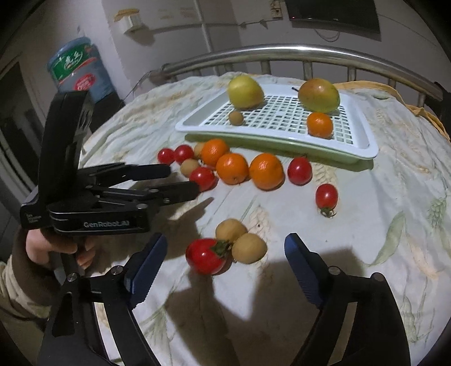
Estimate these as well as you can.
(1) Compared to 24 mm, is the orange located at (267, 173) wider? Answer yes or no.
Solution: Yes.
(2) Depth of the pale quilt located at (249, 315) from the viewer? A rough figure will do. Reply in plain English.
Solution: The depth is 106 mm.
